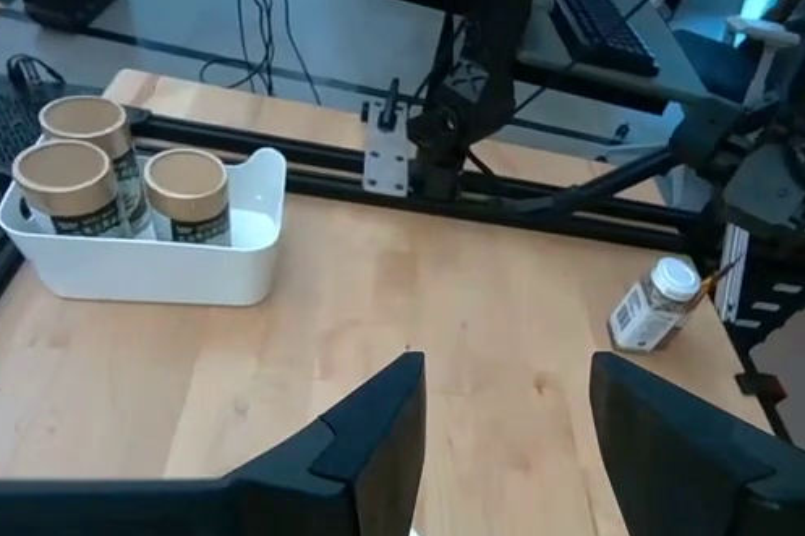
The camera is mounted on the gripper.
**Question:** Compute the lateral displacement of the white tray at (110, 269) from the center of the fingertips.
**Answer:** left: 28.5 cm

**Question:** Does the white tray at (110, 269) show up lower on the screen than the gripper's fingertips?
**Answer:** no

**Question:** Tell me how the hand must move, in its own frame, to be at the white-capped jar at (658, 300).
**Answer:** right: 17.8 cm / down: 12.2 cm / forward: 37.0 cm

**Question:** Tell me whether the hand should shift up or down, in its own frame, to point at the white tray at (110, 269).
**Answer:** down

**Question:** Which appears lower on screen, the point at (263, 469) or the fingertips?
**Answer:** the point at (263, 469)

